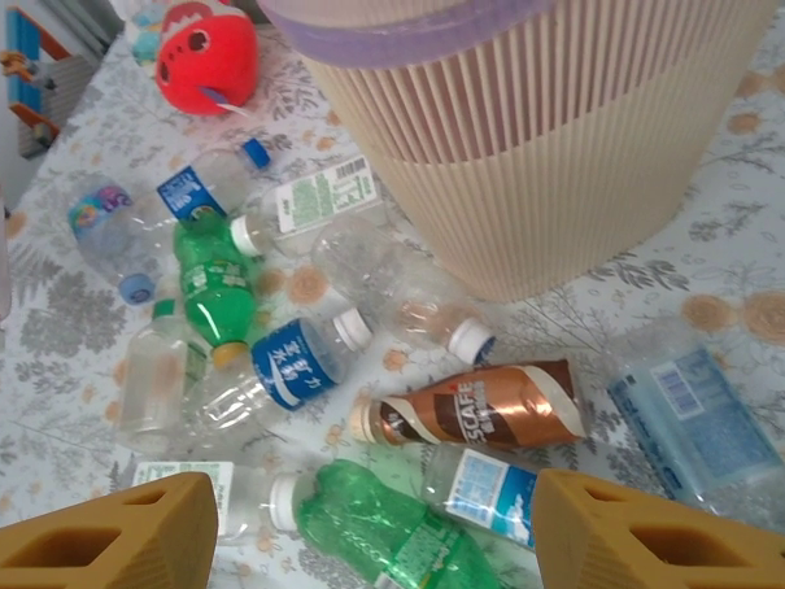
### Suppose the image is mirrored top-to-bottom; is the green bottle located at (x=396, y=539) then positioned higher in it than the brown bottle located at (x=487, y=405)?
yes

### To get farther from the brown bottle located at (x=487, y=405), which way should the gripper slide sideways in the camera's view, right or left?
left

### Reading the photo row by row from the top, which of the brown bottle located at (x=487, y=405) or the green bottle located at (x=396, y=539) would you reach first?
the brown bottle

